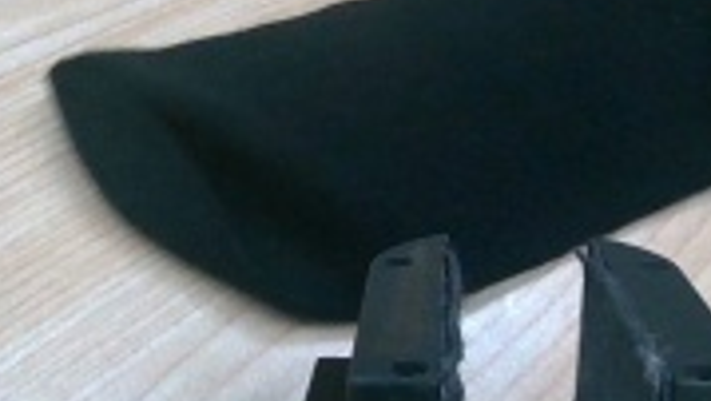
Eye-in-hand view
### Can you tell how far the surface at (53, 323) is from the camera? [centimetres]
15.7 cm

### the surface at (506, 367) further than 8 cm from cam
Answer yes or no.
yes

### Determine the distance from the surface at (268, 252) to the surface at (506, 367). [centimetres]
5.0 cm

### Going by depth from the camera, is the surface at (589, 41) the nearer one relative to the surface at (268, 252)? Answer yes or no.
no

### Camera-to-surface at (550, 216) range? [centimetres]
17.2 cm

